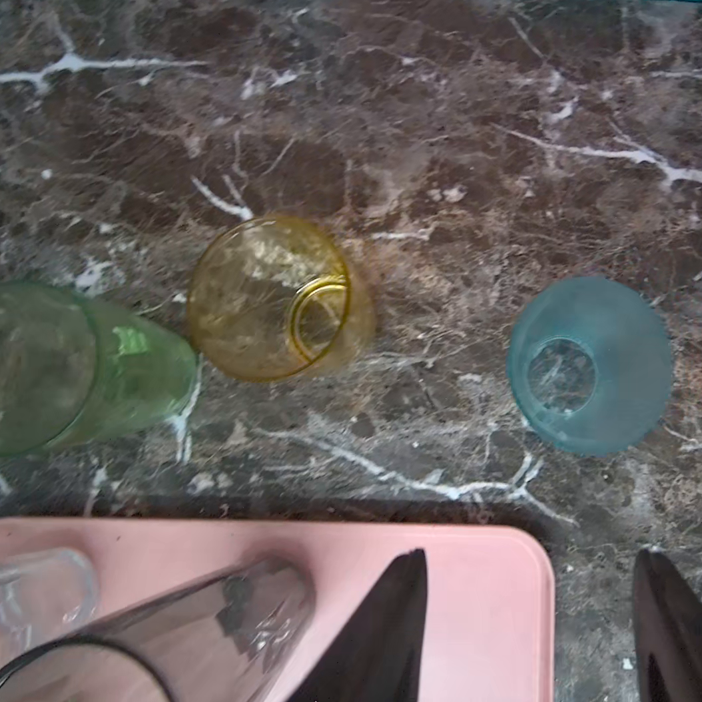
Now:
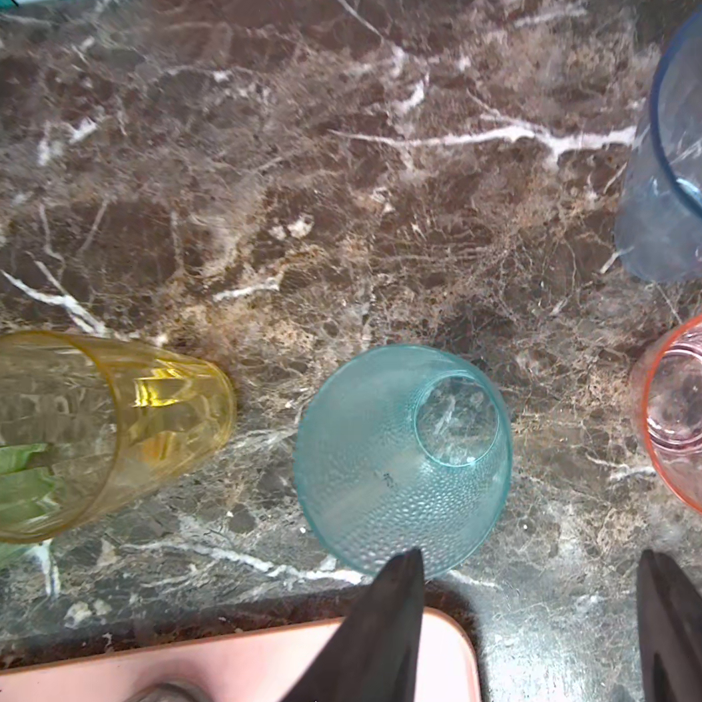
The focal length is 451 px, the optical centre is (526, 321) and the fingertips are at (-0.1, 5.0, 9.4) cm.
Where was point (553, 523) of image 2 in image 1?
[629, 477]
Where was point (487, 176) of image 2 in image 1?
[613, 186]
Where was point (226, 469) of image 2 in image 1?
[357, 380]
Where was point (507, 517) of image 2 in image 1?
[591, 465]
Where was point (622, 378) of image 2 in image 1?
[701, 368]
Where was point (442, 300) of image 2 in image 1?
[562, 276]
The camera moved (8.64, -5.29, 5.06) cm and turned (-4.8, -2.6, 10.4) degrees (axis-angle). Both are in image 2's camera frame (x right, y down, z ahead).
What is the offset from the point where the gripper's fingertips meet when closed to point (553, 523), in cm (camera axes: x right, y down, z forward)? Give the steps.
In image 1: (629, 477)
Lens distortion: small
With the camera's turn undone = (629, 477) rotated by (4.8, 2.6, -10.4) degrees = (671, 415)
Parallax in x = 671 - 553 = 118 px
Pixels from centre = 671 - 526 = 145 px
Depth = (focal length · move right - pixels from centre · move ahead) / parallax = (451 · 8.64 - 145 · 5.06) / 118 = (3896.64 - 733.7) / 118 = 3162.94 / 118 = 26.8 cm
Right of the camera ≈ 1.6 cm
Down from the camera ≈ 11.2 cm
Offset = (right, down, depth) - fingertips = (1.6, 11.2, 26.8) - (-0.1, 5.0, 9.4) = (1.7, 6.2, 17.4) cm
If I closed now, would that point be between the fingertips? no
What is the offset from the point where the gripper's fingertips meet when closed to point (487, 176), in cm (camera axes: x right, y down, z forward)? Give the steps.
In image 1: (613, 186)
Lens distortion: small
With the camera's turn undone = (613, 186) rotated by (4.8, 2.6, -10.4) degrees = (607, 126)
Parallax in x = 607 - 487 = 120 px
Pixels from centre = 607 - 526 = 81 px
Depth = (focal length · move right - pixels from centre · move ahead) / parallax = (451 · 8.64 - 81 · 5.06) / 120 = (3896.64 - 409.86) / 120 = 3486.78 / 120 = 29.1 cm
Right of the camera ≈ -2.5 cm
Down from the camera ≈ -8.7 cm
Offset = (right, down, depth) - fingertips = (-2.5, -8.7, 29.1) - (-0.1, 5.0, 9.4) = (-2.4, -13.7, 19.7) cm
If I closed now, would that point be between the fingertips? no
